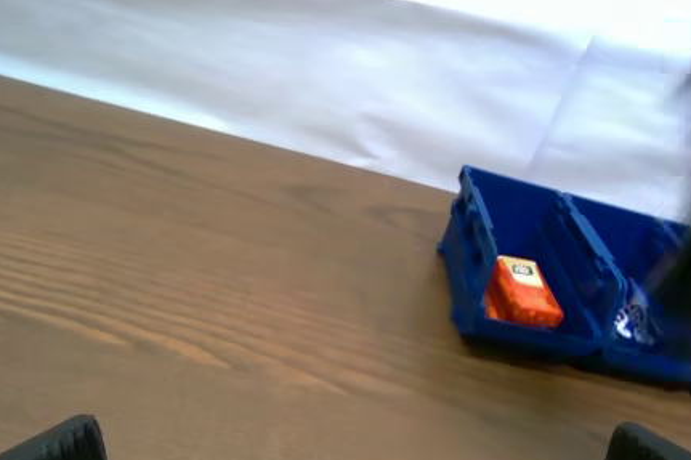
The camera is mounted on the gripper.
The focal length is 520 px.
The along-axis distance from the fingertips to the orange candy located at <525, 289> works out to 28 cm.
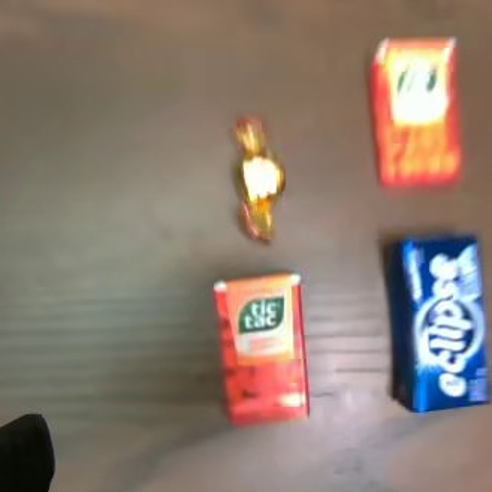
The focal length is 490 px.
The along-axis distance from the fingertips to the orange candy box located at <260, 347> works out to 10 cm.
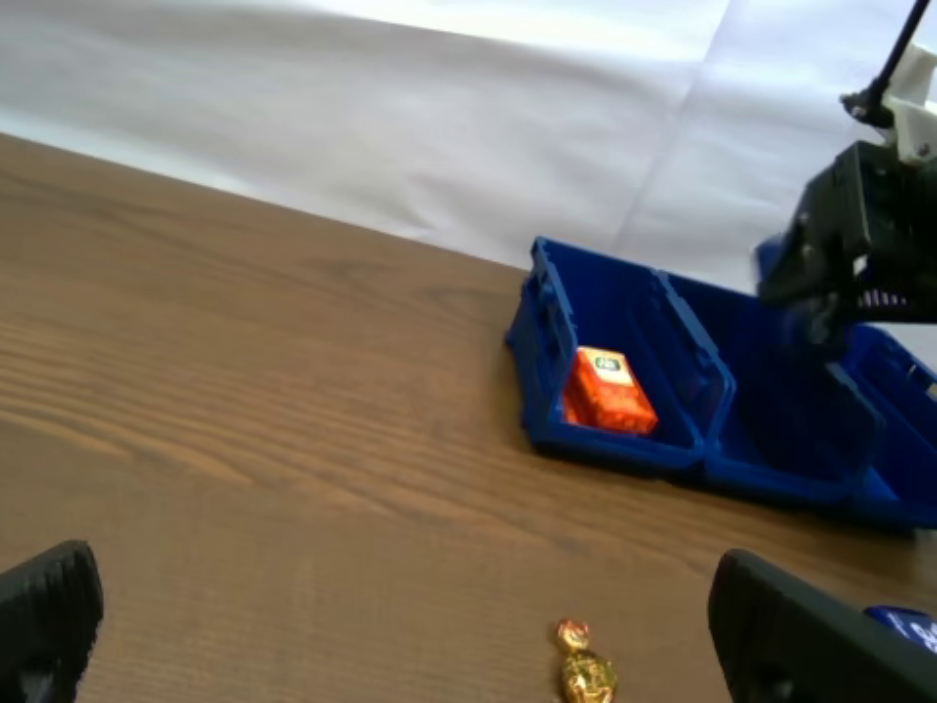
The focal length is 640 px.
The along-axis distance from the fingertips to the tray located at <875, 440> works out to 26 cm.
